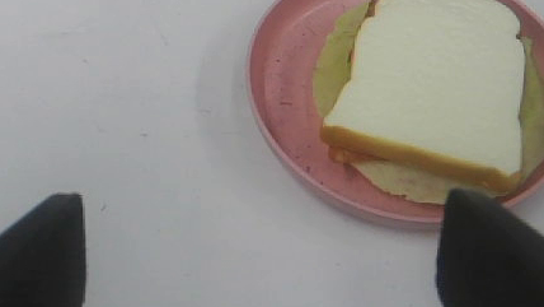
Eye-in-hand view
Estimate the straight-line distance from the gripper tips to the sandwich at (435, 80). 27.9 cm away.
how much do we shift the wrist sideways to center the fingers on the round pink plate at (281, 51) 2.1 cm right, approximately.
